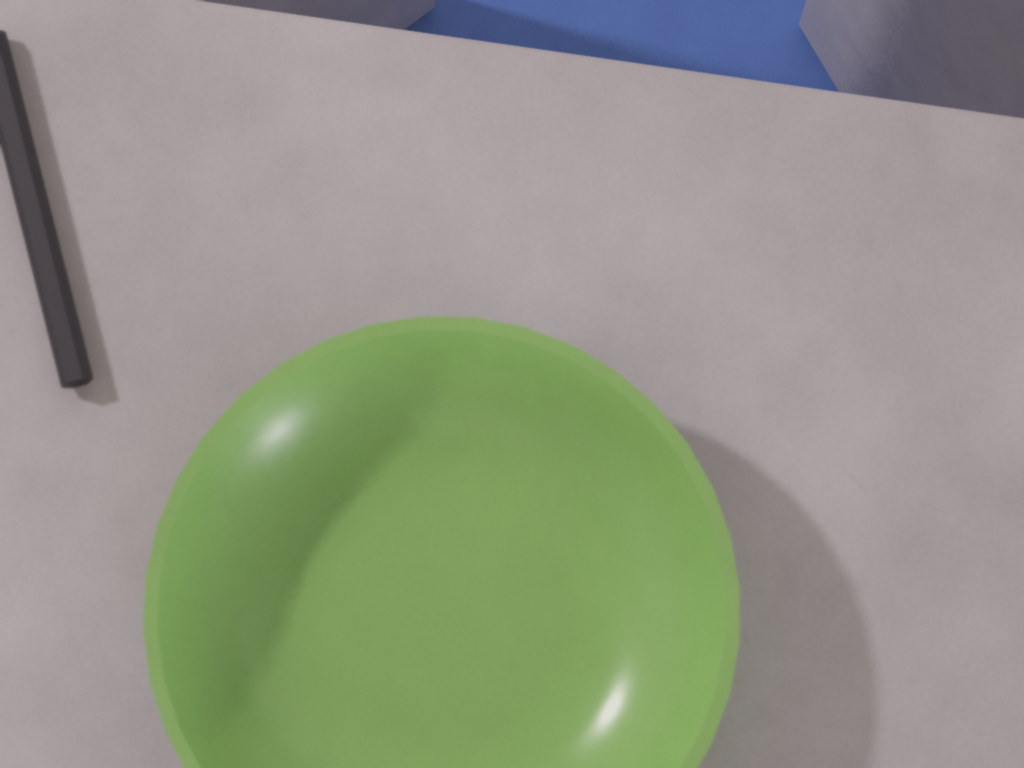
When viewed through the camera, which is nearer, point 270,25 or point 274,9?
point 270,25

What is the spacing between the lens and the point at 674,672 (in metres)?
0.49

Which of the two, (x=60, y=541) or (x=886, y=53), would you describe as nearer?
(x=60, y=541)

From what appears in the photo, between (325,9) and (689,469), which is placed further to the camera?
(325,9)

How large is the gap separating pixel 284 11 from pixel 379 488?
18.81 inches

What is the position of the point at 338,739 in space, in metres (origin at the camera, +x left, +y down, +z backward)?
(0.037, 0.076, -0.501)

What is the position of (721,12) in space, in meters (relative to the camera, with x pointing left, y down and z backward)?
(-0.096, -0.171, -1.076)

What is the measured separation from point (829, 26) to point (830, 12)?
14mm

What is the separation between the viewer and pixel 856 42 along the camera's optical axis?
99.5 cm

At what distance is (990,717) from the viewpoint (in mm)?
503

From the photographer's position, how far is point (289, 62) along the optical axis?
0.53 m

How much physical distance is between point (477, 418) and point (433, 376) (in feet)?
0.04

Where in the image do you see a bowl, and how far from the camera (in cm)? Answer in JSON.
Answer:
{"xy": [442, 565], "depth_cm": 50.7}

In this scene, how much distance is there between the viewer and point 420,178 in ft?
1.72

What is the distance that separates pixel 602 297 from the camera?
1.703 ft

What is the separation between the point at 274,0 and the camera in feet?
3.06

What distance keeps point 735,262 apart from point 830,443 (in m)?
0.04

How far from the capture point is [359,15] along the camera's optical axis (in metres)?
1.02
